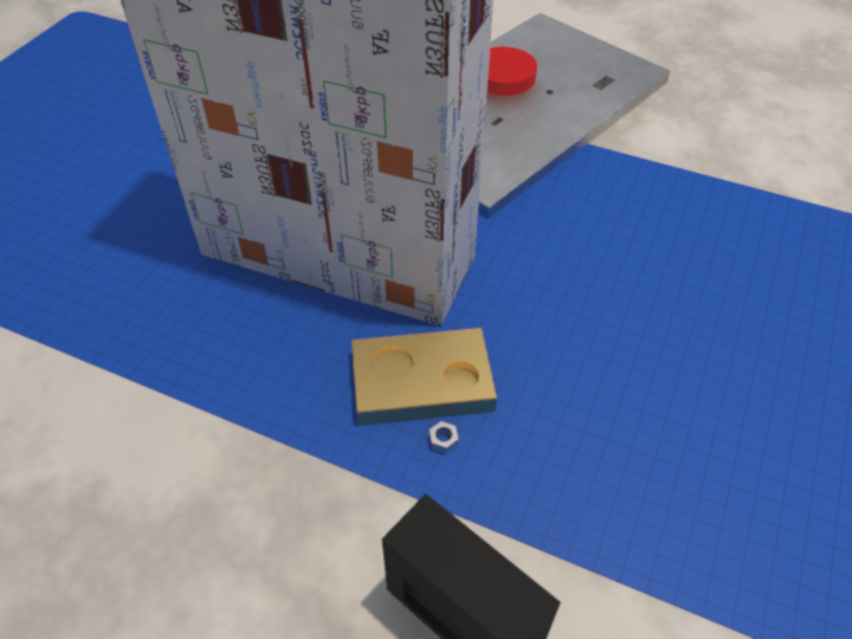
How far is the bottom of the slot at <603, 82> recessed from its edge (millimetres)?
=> Approximately 7 mm.
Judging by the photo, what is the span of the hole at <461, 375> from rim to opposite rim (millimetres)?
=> Approximately 18 mm.
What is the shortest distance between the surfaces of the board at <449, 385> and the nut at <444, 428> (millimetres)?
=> Approximately 7 mm.
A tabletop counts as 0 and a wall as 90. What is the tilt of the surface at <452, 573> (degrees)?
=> Approximately 0 deg.
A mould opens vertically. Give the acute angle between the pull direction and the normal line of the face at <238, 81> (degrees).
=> Approximately 90 deg.
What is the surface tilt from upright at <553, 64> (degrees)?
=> Approximately 90 deg.
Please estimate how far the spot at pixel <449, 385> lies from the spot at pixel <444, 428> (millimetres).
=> Approximately 25 mm.
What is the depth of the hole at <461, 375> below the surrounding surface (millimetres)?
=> Approximately 6 mm.
